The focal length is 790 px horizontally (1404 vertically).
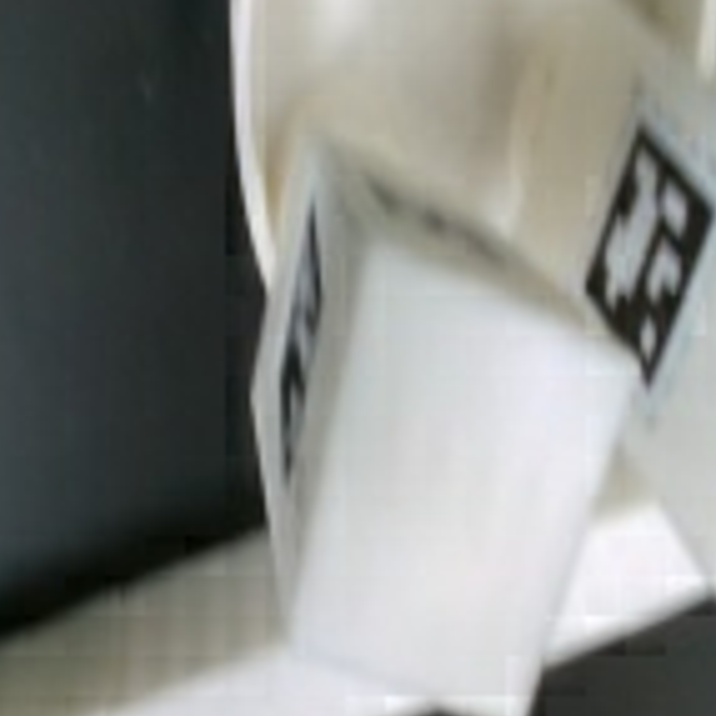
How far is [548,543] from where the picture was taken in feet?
0.344

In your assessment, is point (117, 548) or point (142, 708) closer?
point (142, 708)

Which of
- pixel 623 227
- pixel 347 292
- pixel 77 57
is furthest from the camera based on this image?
pixel 77 57

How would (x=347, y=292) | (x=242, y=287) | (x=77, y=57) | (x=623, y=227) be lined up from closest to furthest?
(x=347, y=292) < (x=623, y=227) < (x=77, y=57) < (x=242, y=287)

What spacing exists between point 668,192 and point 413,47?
64mm

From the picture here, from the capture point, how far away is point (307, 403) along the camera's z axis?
0.111 metres

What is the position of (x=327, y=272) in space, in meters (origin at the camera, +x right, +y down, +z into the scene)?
(-0.004, -0.007, 0.110)

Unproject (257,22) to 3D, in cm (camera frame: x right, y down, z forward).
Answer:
(-2.1, -4.0, 16.7)

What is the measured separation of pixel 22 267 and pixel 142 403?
0.113 ft

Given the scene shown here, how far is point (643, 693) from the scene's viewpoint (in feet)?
0.836

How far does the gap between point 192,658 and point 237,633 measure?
1.2 centimetres

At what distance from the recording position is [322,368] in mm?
105

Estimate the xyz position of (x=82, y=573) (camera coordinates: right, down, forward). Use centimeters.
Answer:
(-7.5, 3.3, 21.1)

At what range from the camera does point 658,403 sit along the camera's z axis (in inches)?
5.50

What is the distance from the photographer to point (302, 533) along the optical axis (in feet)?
0.336

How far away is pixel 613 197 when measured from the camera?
0.504 ft

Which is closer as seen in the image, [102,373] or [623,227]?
[623,227]

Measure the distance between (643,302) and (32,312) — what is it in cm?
13.9

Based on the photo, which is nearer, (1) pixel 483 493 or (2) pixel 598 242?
(1) pixel 483 493

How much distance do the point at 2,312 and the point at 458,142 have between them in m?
0.114

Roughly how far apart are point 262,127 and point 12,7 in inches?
2.29

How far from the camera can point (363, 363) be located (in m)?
0.094

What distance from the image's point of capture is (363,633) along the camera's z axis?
0.342ft
